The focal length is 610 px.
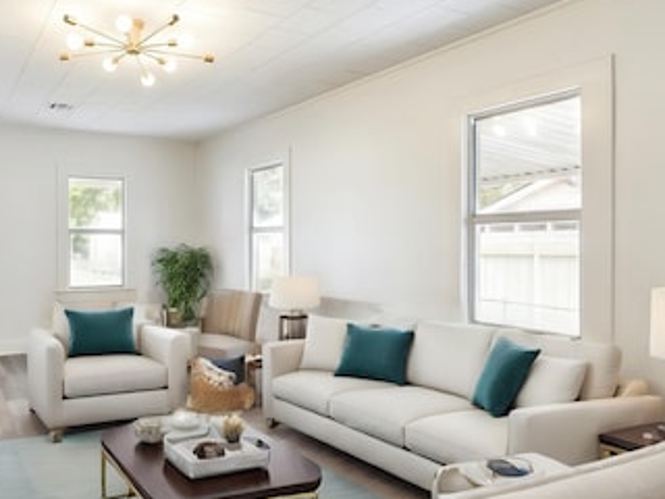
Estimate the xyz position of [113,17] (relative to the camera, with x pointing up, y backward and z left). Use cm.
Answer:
(132, -320, 124)

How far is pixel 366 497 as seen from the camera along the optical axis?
319cm

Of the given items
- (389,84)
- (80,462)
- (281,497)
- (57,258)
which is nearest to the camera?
(281,497)

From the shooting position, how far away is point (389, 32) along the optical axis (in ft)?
12.7

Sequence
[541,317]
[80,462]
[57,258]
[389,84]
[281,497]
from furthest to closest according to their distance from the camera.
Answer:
1. [57,258]
2. [389,84]
3. [541,317]
4. [80,462]
5. [281,497]

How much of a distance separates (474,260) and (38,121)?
14.9 ft

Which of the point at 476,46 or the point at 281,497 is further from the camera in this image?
the point at 476,46

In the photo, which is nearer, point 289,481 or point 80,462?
point 289,481

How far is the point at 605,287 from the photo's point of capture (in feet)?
11.5

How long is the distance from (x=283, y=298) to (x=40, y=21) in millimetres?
2737

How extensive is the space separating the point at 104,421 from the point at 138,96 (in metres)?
2.79

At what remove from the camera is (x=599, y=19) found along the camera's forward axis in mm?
3480

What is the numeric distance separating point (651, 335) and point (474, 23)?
1.99m

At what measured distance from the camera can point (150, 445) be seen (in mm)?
2751

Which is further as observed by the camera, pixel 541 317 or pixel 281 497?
pixel 541 317

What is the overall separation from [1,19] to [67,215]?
145 inches

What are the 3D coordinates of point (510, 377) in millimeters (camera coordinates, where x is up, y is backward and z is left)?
(-623, -3314, -832)

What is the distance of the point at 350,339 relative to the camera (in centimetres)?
413

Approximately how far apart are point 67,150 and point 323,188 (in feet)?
10.4

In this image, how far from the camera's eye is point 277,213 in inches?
242

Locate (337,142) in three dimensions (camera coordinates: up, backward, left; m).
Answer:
(0.91, -5.20, 0.00)

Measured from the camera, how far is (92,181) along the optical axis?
6726mm

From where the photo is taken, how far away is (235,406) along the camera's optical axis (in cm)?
451
